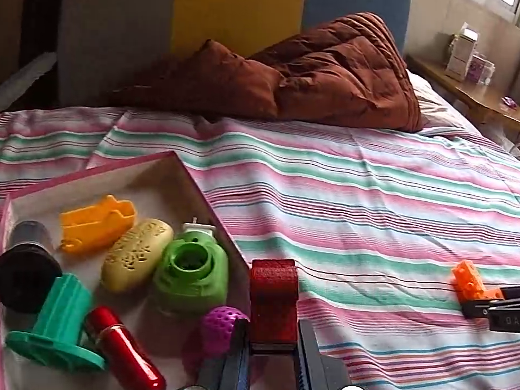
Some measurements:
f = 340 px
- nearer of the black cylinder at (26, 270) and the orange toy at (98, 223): The black cylinder
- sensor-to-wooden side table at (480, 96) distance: 37.8 inches
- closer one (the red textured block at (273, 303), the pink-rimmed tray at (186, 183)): The red textured block
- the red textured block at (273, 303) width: 0.6 inches
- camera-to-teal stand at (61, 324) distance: 7.0 inches
